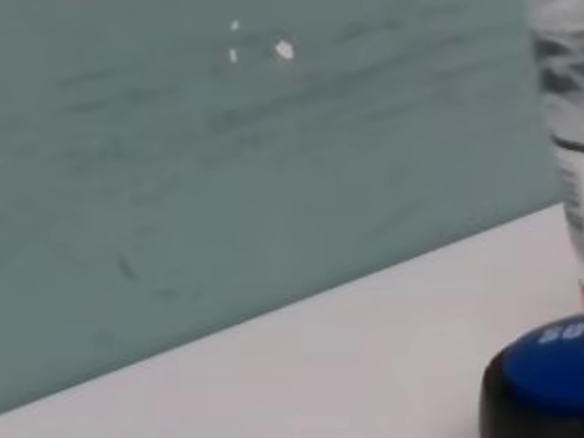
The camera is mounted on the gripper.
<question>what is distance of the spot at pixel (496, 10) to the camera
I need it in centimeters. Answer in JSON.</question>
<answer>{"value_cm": 60.7}</answer>
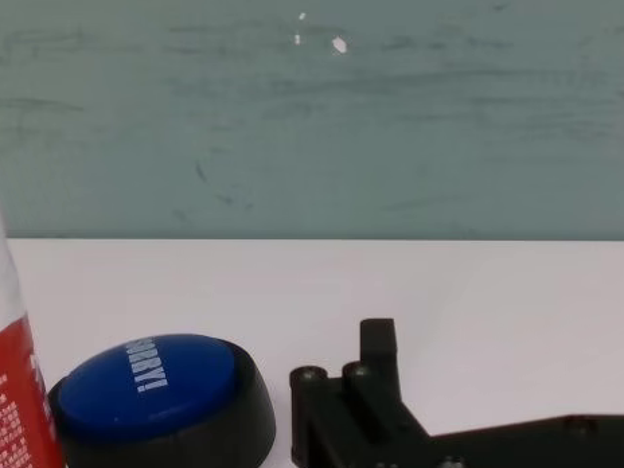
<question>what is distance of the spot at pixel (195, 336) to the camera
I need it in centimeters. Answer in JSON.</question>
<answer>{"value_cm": 33.2}</answer>
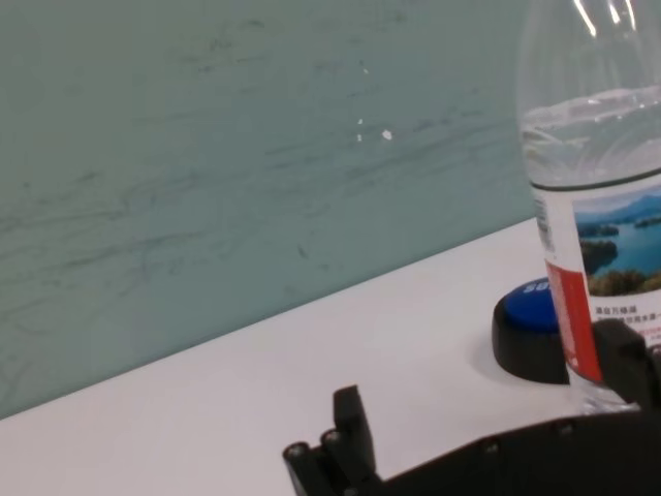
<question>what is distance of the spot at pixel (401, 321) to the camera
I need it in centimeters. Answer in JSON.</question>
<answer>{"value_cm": 47.5}</answer>
